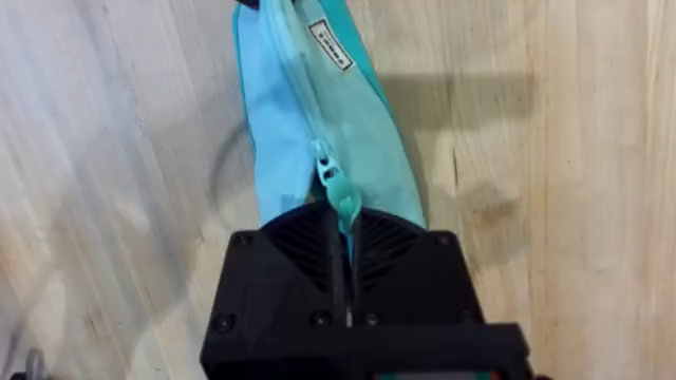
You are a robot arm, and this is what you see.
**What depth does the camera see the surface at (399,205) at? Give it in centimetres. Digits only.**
22.0

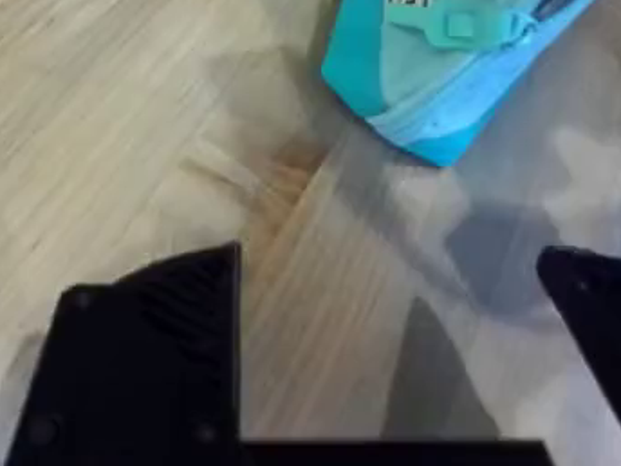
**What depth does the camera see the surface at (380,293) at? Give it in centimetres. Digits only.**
26.2

